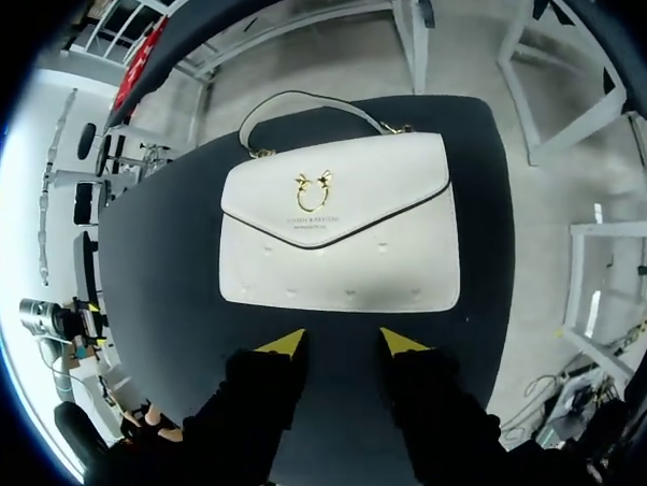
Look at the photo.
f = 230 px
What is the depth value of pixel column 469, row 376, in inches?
6.7
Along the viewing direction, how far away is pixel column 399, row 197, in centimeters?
13.9
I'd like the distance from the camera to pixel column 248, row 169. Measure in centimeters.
18.8
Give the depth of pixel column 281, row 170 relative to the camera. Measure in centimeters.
17.3
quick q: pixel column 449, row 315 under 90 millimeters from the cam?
Nope
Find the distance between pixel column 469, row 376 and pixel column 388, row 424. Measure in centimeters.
11.3
